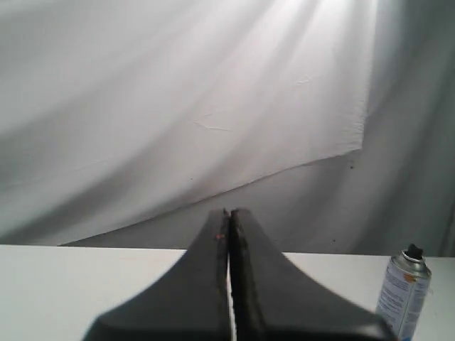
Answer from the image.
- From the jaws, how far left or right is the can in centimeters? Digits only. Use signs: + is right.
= +22.4
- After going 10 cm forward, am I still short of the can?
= yes
